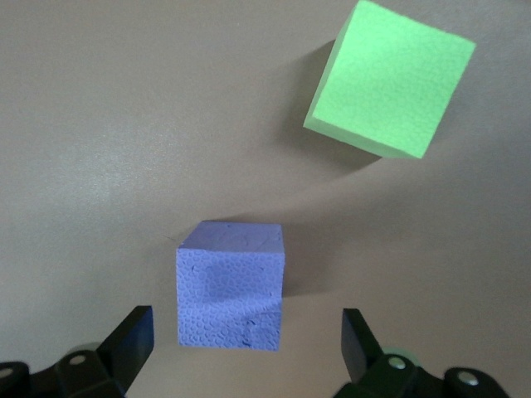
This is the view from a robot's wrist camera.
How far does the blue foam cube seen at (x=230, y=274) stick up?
6.2 cm
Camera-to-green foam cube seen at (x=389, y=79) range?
15.6 cm
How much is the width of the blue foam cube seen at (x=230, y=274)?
5.8 cm
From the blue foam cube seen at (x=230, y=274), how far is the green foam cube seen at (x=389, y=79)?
12.9 cm
